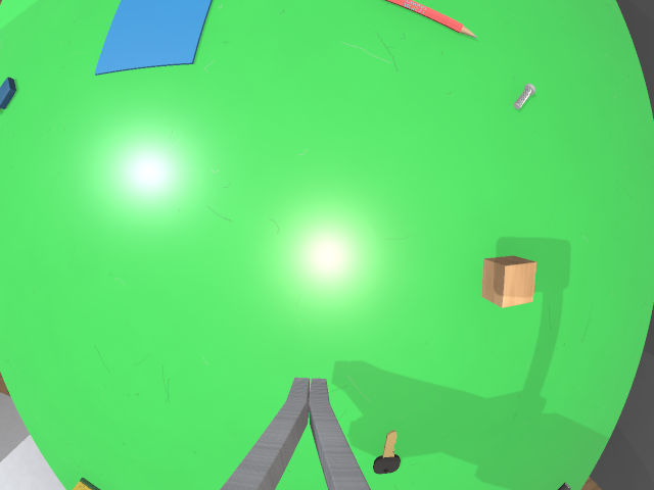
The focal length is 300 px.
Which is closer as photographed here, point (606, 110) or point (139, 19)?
point (139, 19)

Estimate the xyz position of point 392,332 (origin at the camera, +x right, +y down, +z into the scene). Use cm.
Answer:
(3.8, 5.1, 16.6)

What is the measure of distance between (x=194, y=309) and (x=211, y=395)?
2.37 inches

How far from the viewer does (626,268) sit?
17.4 cm

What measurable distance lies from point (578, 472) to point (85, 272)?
570 mm

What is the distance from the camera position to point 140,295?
0.16 m

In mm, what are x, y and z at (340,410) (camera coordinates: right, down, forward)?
(9, 106, 172)

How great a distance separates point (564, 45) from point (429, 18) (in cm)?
12.6

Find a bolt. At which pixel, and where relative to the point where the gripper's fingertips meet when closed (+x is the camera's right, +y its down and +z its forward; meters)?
[524,95], offset (0.134, -0.167, 0.009)

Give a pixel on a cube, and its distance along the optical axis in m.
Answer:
[508, 281], 0.141 m

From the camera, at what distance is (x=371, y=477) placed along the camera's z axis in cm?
18.2

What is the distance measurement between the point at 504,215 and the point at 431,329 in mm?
82

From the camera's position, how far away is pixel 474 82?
15.0cm

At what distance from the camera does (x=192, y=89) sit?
5.65 inches

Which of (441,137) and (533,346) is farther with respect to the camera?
(533,346)

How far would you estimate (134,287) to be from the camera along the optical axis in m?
0.16

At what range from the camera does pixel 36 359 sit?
0.16 m

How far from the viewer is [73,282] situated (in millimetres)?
153

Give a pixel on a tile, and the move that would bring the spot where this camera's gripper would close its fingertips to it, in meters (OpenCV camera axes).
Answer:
(153, 35), offset (-0.101, -0.204, -0.002)

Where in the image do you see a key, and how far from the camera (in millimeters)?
(387, 456), 177 millimeters
